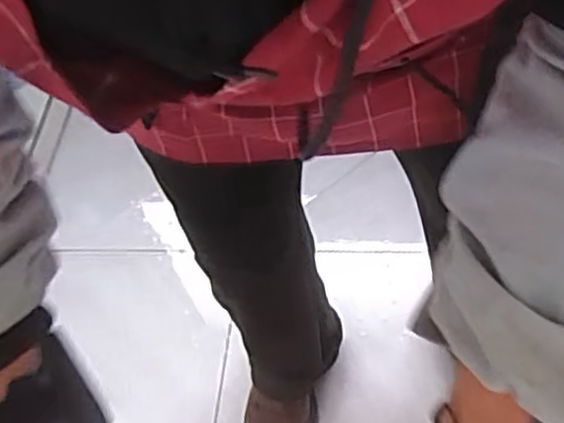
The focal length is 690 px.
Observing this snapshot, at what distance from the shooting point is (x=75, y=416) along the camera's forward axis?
0.43 metres

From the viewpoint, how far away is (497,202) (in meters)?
0.32

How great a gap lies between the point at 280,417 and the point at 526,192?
76.1cm

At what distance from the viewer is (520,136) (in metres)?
0.31

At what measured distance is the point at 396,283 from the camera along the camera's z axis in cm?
110.7

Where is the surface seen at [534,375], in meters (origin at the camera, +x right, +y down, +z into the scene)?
(0.118, 0.077, 0.311)

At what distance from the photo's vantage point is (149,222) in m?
1.20

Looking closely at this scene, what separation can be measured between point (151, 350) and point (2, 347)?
2.450 ft

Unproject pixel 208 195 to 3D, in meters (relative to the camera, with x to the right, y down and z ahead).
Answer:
(-0.069, -0.016, 0.712)

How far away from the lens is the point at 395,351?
106.1 cm

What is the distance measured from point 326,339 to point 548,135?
666mm

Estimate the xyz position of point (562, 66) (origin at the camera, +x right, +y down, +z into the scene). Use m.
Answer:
(0.127, -0.066, 0.299)

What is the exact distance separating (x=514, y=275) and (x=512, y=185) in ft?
0.14

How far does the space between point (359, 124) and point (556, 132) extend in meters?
0.26

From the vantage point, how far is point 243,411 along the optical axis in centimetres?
106.0

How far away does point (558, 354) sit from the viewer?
0.31m

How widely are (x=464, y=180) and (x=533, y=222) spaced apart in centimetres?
4.7

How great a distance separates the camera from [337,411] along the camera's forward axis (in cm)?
103.8
